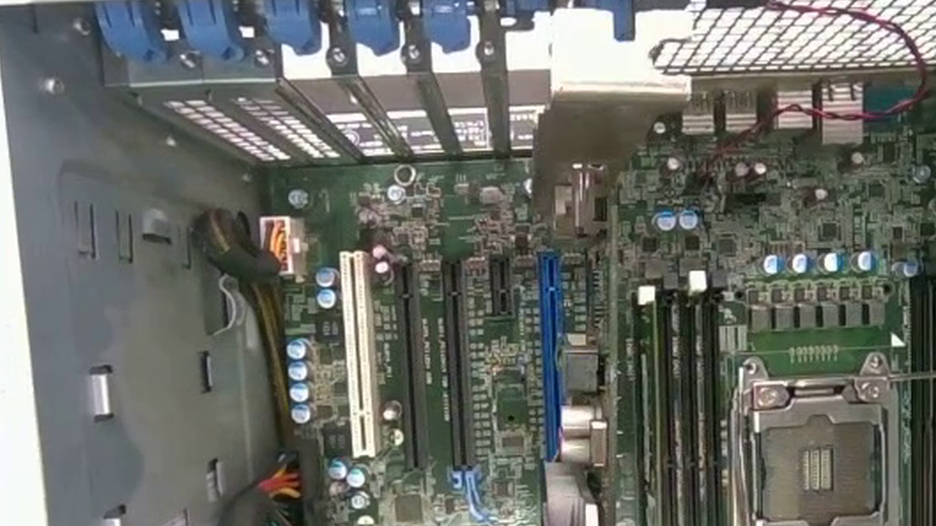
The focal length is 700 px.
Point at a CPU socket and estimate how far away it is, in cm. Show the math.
Position in the image: (816, 440)
Edges: (730, 472), (898, 465)
Apparent size = sqrt((898 - 730)**2 + (472 - 465)**2) = 168 px
Actual size ~ 7.6 cm
Depth = focal length * actual size / apparent size = 700 * 7.6 / 168 = 31.7 cm
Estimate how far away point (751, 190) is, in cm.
30.1
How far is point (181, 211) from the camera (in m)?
0.229
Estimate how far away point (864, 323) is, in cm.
30.4
